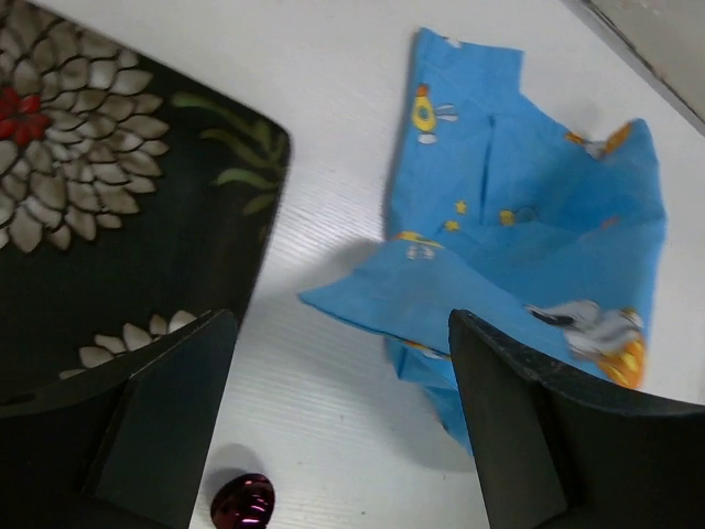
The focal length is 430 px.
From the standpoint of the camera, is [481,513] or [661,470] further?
[481,513]

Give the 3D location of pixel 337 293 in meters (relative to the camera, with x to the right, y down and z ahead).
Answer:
(-0.009, 0.012, 0.224)

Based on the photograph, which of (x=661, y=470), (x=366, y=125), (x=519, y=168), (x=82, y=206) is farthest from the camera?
(x=519, y=168)

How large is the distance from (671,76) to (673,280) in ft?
0.76

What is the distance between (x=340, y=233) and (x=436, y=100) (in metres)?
0.13

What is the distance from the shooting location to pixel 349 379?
305mm

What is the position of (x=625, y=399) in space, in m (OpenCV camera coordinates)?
(0.044, 0.021, 0.070)

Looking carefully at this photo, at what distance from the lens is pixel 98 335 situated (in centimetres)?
23.2

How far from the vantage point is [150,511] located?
0.297 feet

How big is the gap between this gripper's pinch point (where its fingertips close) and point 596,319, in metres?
0.12

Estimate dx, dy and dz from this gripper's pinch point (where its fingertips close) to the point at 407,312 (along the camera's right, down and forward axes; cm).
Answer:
(3.0, 0.4, 5.7)

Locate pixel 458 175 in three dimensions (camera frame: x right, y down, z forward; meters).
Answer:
(0.082, -0.075, 0.342)

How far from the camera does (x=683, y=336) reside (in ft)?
1.57

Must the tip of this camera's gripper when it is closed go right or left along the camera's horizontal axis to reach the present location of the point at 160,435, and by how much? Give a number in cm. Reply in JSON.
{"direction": "left", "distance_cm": 3.7}

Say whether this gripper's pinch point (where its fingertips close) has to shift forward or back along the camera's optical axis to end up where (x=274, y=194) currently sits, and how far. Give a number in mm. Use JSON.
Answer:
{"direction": "forward", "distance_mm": 109}

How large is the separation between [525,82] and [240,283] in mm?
309

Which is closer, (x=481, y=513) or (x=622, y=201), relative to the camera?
(x=622, y=201)

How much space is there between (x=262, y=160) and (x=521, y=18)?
28.6cm

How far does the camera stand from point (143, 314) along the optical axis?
0.794 feet

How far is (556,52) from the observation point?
1.314ft

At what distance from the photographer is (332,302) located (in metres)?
0.22

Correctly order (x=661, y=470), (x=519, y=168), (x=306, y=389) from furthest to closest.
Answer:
(x=519, y=168) → (x=306, y=389) → (x=661, y=470)

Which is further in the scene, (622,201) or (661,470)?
(622,201)

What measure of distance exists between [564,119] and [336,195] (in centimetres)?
25.0

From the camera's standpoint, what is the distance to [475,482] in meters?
0.35

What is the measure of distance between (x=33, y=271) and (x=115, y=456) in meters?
0.19

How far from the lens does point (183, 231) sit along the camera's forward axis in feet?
0.83
